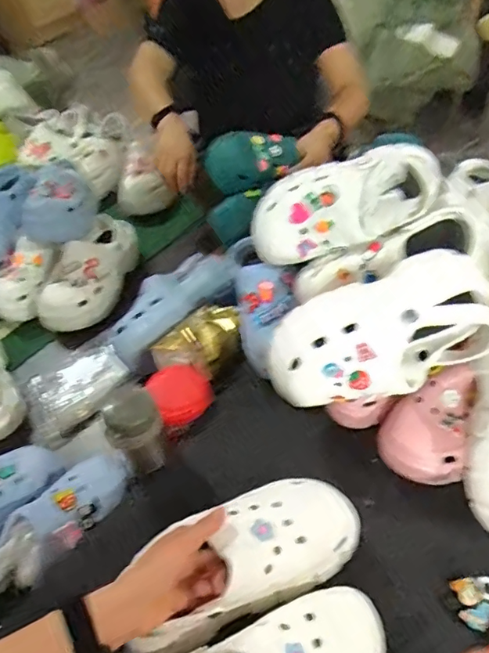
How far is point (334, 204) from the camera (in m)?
0.632
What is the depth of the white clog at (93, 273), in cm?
99.0
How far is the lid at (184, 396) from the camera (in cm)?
71.7
